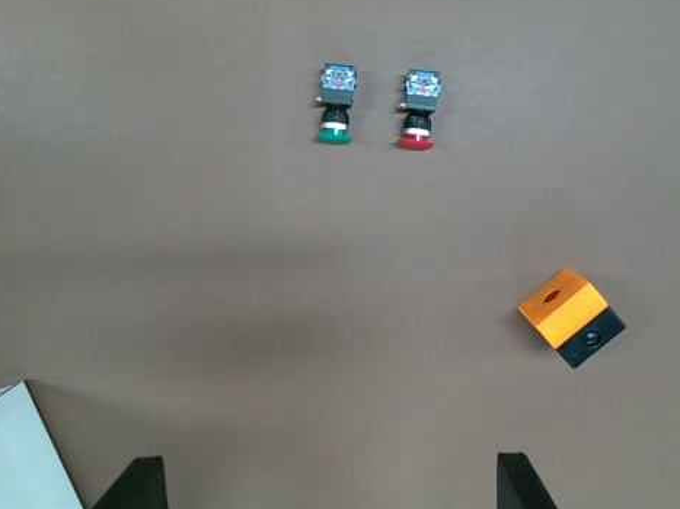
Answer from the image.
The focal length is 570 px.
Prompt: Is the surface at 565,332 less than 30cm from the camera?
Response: no

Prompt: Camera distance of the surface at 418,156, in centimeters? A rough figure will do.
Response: around 62cm

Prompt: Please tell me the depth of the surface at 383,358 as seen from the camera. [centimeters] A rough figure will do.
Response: around 67cm

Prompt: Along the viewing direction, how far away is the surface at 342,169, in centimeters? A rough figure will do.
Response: around 63cm

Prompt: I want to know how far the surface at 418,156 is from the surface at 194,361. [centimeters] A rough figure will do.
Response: around 36cm

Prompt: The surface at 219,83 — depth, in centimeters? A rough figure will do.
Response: around 62cm

